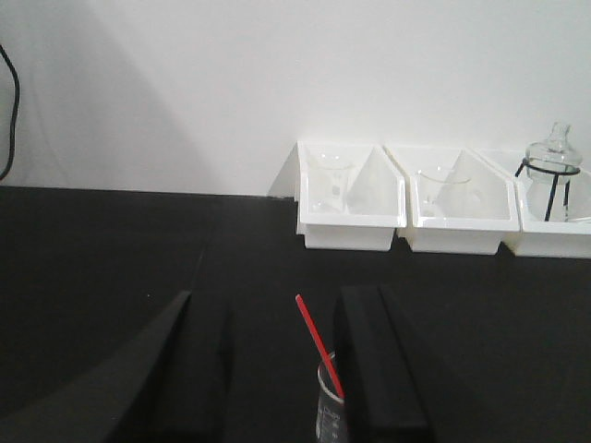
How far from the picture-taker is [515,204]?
2.219 ft

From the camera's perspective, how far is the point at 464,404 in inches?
2.90

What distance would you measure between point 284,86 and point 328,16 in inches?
5.28

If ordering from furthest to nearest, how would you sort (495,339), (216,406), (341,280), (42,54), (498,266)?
(42,54) > (498,266) > (341,280) > (495,339) > (216,406)

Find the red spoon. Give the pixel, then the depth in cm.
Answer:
(320, 347), 37.2 cm

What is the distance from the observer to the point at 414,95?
0.813m

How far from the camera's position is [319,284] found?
1.988 ft

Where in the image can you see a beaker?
(330, 418)

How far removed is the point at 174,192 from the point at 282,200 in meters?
0.206

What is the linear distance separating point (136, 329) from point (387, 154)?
1.638ft

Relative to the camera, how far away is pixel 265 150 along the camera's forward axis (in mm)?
844

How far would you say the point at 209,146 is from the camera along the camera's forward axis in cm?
83.9

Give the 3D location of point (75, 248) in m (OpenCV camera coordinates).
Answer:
(-0.304, 0.069, 0.664)

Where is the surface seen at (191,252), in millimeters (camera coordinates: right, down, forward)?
(-137, 75, 667)

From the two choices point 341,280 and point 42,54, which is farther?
point 42,54

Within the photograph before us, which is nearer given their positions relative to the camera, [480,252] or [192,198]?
[480,252]

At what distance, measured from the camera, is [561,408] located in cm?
43.7

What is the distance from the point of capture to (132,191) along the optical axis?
0.862 metres

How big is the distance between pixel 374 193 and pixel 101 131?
49.6cm
